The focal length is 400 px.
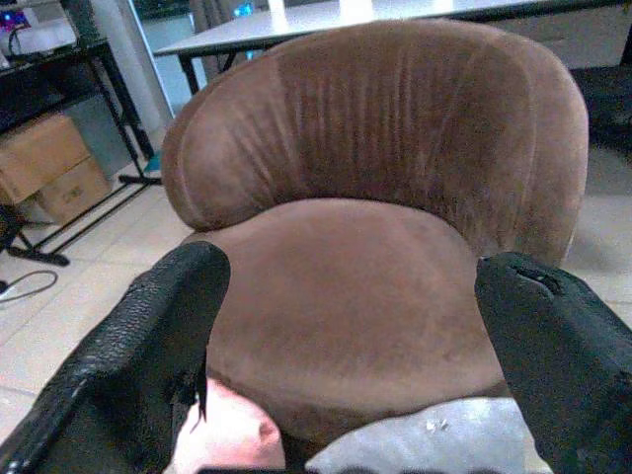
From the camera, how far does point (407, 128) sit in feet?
2.605

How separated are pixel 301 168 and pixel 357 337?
465 mm

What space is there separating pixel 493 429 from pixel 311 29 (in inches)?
35.84

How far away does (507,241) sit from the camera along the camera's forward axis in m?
0.593

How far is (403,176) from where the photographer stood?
2.737 feet

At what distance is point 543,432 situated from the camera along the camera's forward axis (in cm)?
7.8

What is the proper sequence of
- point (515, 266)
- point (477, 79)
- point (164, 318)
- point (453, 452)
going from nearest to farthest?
point (164, 318), point (515, 266), point (453, 452), point (477, 79)

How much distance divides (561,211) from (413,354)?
278mm

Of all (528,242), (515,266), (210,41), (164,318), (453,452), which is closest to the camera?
(164,318)

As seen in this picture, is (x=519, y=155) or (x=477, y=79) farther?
(x=477, y=79)

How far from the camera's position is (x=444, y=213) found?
0.791m

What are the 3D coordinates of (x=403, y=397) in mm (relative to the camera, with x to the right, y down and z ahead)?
(114, 214, 537)

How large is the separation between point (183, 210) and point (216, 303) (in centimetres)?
84.2

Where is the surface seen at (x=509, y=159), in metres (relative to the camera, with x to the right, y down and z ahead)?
(0.279, -0.115, 0.583)

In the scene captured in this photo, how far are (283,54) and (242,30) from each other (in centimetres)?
38.0

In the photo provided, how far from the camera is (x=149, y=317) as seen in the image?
6.6 cm

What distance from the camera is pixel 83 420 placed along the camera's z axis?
61 millimetres

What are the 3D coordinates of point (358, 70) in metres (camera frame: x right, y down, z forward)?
(0.084, -0.348, 0.828)

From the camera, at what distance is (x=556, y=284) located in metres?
0.077

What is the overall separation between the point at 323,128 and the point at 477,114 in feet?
1.082

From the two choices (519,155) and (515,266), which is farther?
(519,155)

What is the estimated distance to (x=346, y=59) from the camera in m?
0.840
